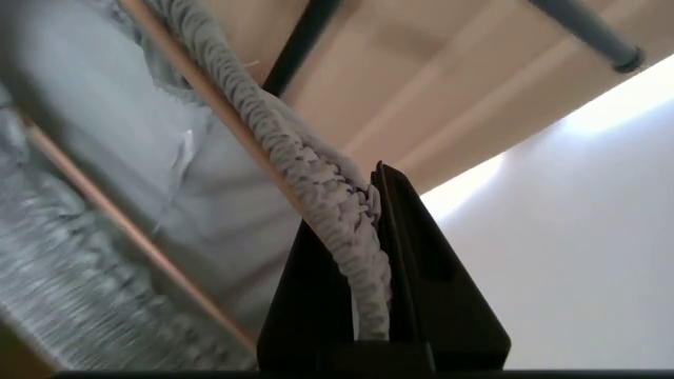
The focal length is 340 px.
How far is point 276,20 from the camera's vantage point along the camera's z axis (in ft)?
1.82
